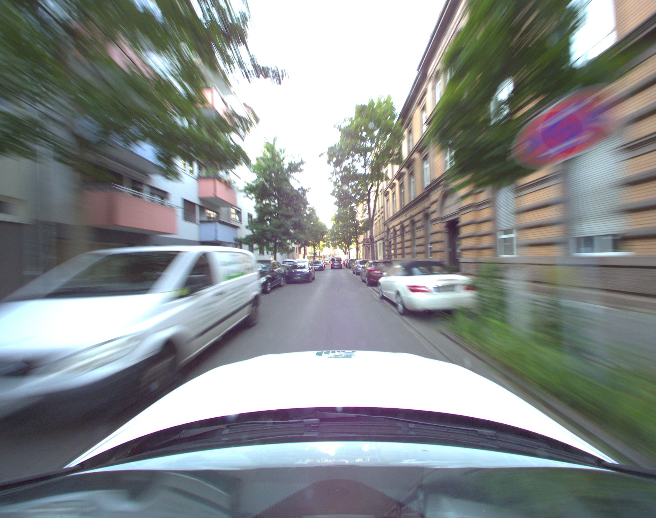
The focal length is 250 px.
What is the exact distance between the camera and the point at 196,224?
48.9 ft

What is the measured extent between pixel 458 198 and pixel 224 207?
17402 mm

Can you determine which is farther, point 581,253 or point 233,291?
point 581,253

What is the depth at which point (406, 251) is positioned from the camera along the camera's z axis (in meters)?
22.8

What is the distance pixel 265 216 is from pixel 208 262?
50.2 feet

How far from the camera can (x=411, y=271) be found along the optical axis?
21.6ft

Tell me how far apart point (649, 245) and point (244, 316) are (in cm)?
864

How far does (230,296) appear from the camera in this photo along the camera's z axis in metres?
4.59

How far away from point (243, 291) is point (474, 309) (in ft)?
15.0

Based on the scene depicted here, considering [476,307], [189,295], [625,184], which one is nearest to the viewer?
[189,295]

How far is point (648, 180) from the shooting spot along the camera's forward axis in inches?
200

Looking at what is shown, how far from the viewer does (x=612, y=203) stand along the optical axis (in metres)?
6.06

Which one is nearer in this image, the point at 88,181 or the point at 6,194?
the point at 88,181

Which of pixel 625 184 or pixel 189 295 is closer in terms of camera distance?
pixel 189 295

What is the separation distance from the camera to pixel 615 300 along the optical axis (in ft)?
18.6

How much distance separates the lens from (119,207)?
26.7ft

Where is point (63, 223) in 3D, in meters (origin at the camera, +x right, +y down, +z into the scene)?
(-8.37, -1.03, 7.64)

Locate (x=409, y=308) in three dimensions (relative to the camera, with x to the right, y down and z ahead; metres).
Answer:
(2.03, 1.34, 6.50)

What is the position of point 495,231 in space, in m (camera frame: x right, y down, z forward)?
(6.81, -1.08, 10.28)

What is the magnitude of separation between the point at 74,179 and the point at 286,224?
12.2m

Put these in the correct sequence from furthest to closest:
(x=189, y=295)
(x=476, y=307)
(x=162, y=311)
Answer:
(x=476, y=307)
(x=189, y=295)
(x=162, y=311)

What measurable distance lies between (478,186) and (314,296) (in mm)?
7846

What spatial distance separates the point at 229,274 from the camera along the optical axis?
4765 millimetres
